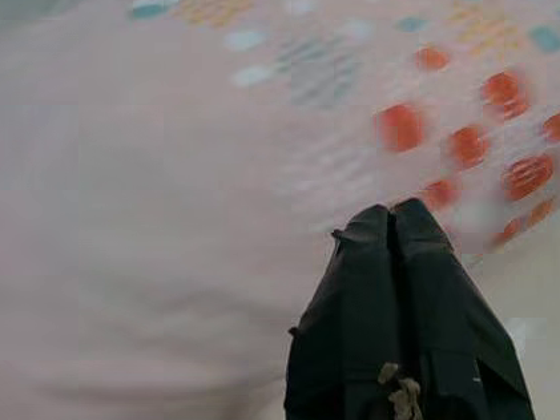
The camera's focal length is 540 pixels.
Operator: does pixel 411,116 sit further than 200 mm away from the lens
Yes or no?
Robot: yes
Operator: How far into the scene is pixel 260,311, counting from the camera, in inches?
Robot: It's roughly 12.0 in from the lens.
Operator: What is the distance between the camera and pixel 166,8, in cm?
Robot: That's 38.1 cm.
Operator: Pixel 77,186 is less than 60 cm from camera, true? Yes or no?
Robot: yes
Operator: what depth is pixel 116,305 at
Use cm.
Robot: Roughly 28.1 cm from the viewpoint.
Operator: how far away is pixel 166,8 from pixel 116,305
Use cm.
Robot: About 21.1 cm apart.
